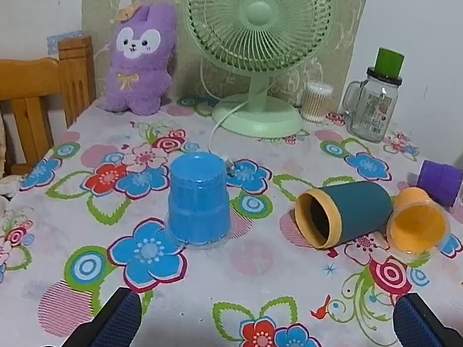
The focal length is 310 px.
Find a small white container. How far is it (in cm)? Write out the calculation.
Pixel: (316, 100)
Edges: (302, 99), (332, 106)
Apparent span = √((332 − 302)² + (106 − 99)²) = 31 px
Physical span ≈ 6.4 cm
Depth = focal length × physical span ÷ apparent span = 310 × 6.4 ÷ 31 = 64.0 cm
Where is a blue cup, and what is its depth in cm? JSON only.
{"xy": [198, 200], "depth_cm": 27.4}
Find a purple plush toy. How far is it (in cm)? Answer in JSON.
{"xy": [140, 58], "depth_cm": 47.5}
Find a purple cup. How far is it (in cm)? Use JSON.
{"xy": [439, 177], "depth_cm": 42.3}
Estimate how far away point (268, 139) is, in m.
0.522
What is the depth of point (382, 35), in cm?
57.7
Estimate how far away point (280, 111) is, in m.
0.573
